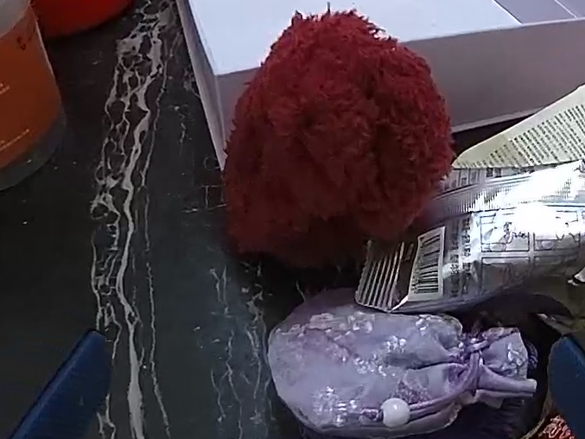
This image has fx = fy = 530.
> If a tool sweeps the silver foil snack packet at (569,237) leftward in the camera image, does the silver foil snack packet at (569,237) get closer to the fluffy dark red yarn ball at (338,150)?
yes
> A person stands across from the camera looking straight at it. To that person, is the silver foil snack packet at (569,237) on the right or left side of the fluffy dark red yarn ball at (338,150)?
left
